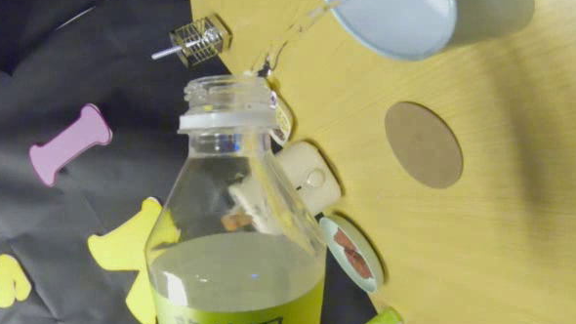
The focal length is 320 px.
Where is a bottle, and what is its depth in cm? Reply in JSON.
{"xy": [233, 246], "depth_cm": 8.5}
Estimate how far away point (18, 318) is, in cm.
85.1
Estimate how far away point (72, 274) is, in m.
0.855
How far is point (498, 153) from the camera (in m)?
0.185
